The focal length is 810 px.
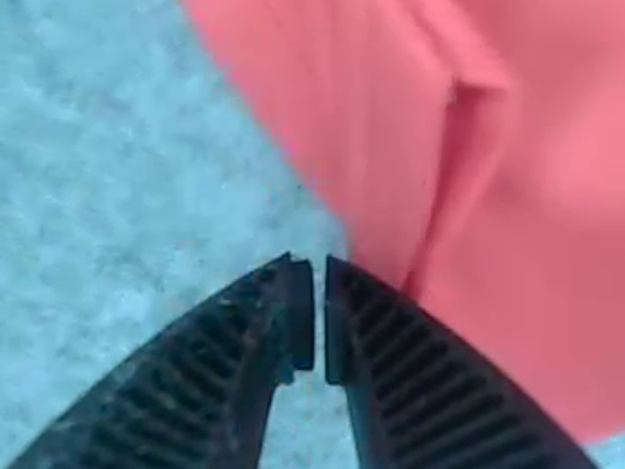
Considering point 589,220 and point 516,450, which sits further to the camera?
point 589,220

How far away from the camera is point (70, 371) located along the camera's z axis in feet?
0.527

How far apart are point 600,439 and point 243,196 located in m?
0.082

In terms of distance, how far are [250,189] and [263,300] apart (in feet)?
0.071

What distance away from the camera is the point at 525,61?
0.379ft

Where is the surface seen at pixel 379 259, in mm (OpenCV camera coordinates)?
(11, 4, 136)

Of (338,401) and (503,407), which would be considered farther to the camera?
(338,401)

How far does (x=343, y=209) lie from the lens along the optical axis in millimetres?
134

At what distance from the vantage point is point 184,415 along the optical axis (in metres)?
0.098

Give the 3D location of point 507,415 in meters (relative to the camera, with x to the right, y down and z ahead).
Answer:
(0.023, 0.021, 0.095)

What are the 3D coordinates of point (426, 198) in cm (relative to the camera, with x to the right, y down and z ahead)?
(1.8, -0.6, 12.8)

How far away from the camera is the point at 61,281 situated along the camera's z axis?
148 millimetres

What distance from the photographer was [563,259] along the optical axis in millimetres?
133

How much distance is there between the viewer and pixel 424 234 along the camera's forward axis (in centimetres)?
13.2

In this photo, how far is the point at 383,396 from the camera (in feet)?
0.332

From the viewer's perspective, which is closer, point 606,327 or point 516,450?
point 516,450

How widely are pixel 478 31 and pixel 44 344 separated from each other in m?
0.098

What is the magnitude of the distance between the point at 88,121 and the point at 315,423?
0.237 ft

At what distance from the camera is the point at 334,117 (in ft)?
0.409

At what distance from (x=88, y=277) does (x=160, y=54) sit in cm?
4.5
